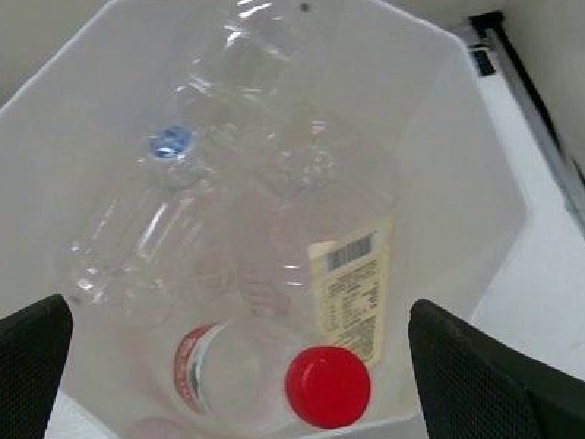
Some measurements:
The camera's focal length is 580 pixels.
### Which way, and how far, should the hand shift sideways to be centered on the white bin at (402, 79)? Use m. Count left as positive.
-0.073

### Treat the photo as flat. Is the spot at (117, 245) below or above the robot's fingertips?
above

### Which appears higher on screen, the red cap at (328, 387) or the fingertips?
the fingertips

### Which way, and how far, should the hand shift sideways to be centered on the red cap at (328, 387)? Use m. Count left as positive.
-0.031

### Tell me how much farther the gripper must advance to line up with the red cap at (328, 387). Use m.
0.014

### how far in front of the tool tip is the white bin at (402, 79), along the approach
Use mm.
154

